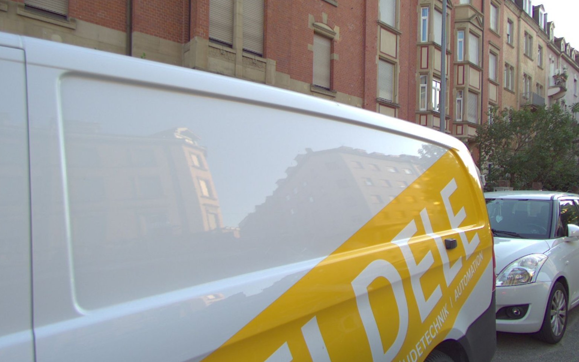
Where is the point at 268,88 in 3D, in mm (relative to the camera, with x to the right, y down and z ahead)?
(-77, -328, 1383)

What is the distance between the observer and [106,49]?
1.01 m

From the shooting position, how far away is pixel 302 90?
1546 millimetres

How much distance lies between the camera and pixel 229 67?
1256 mm

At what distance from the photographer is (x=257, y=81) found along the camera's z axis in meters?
1.43

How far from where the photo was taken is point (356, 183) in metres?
1.80

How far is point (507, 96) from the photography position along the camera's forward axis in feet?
92.4

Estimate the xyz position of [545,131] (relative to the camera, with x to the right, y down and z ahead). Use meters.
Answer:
(10.46, -1.93, 15.16)

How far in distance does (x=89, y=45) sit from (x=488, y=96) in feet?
94.7

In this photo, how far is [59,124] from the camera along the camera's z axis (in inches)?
40.2

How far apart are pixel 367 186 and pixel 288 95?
59 centimetres

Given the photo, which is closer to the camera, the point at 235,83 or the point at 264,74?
the point at 264,74

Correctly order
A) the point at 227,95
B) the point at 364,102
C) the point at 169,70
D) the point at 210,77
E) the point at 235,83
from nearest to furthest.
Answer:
the point at 169,70
the point at 227,95
the point at 210,77
the point at 235,83
the point at 364,102

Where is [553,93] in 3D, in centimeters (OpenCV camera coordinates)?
(2533, -811, 3559)

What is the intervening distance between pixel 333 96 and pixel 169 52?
2.57 feet

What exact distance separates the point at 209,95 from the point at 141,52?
23 centimetres

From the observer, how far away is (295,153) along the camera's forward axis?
4.60ft

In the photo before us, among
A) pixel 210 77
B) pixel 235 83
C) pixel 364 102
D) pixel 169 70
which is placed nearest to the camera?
pixel 169 70

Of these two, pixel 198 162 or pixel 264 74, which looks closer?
pixel 198 162

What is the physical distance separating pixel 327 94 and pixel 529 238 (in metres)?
3.50

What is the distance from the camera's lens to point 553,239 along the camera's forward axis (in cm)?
396

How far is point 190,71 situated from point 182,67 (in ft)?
0.15
